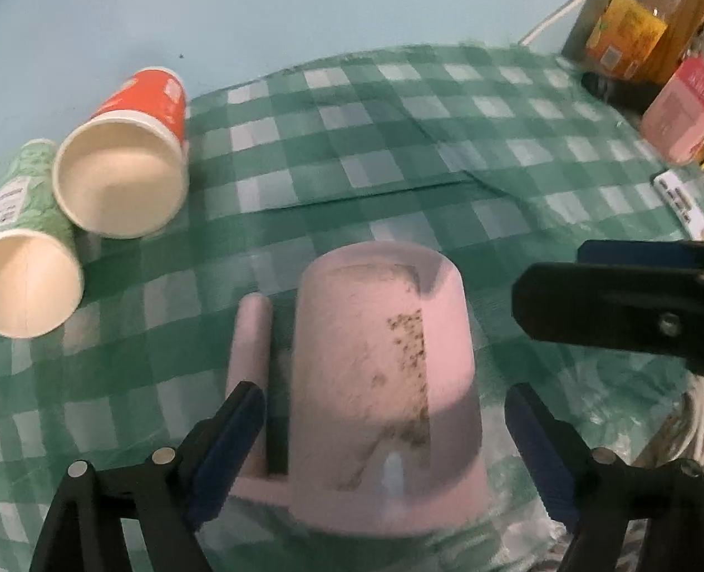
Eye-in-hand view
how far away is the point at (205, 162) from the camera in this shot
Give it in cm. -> 21.7 centimeters
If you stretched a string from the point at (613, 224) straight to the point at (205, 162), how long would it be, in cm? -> 31.9 centimeters
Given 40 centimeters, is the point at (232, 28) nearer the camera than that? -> yes
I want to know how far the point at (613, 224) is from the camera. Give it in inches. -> 8.5 inches
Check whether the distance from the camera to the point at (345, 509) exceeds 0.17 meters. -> no
